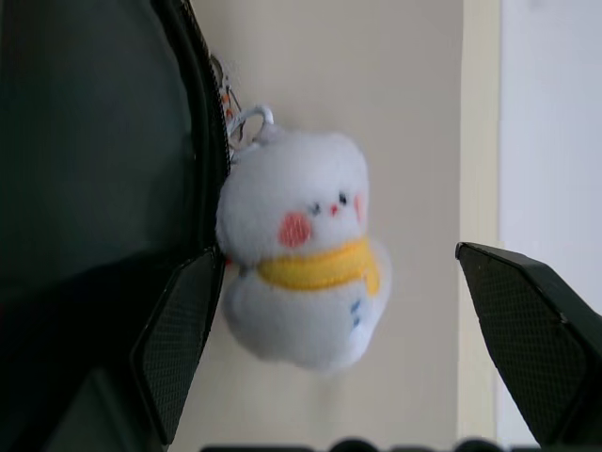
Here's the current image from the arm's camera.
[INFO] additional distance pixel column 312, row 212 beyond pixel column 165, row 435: 0.034 meters
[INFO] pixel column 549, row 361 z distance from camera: 0.066 meters
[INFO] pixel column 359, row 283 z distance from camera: 0.106 meters
